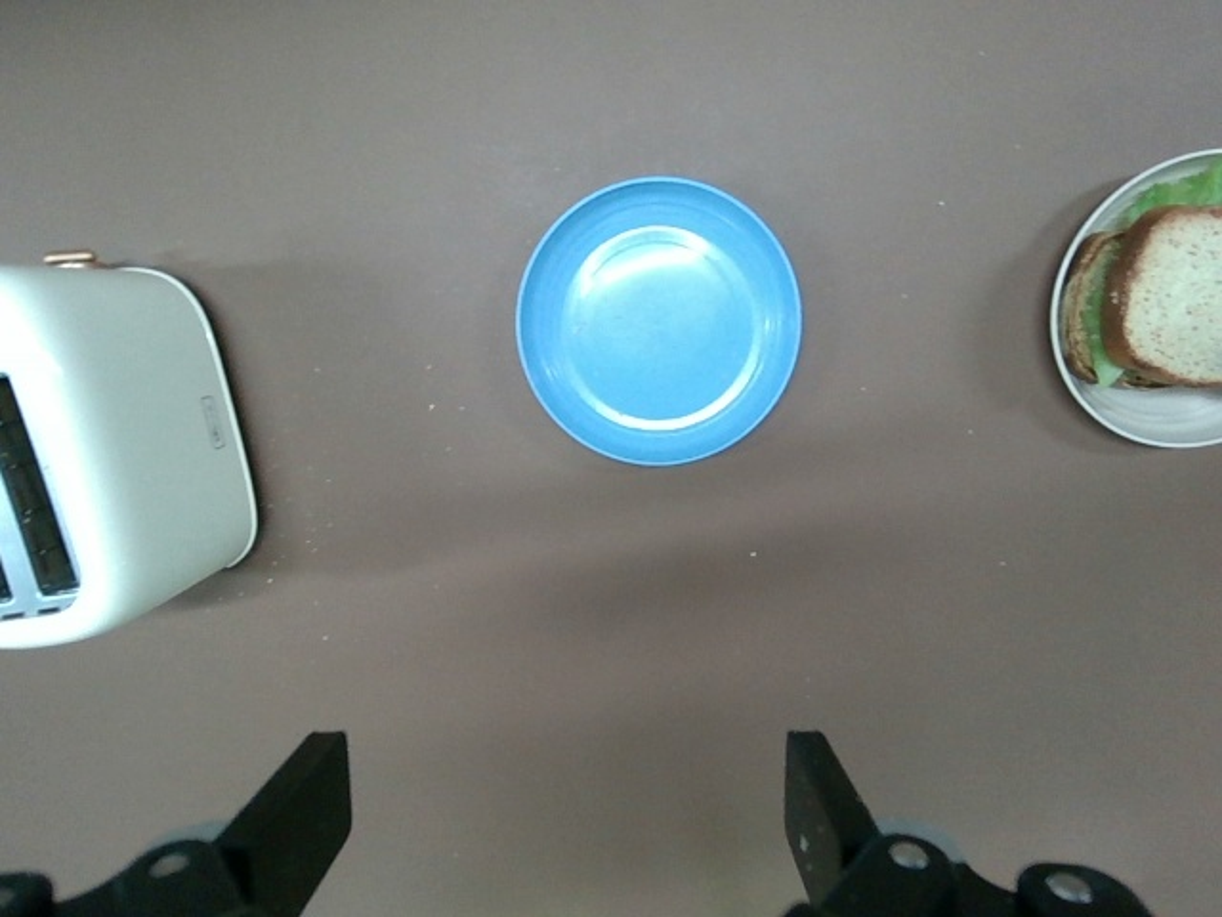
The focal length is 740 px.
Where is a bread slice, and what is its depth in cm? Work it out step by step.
Pixel: (1165, 281)
Endpoints: (1161, 209), (1161, 381)
Apparent span = 381 - 209 = 172 px
Physical span ~ 10.9 cm
Depth = focal length * physical span / apparent span = 740 * 10.9 / 172 = 46.9 cm
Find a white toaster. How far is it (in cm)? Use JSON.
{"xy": [128, 491], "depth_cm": 43.7}
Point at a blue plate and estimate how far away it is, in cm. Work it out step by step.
Pixel: (659, 304)
Endpoints: (659, 178), (659, 465)
Apparent span = 465 - 178 = 287 px
Physical span ~ 20.1 cm
Depth = focal length * physical span / apparent span = 740 * 20.1 / 287 = 51.8 cm
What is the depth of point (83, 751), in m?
0.638
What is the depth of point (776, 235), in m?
0.527
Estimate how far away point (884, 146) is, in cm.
51.2
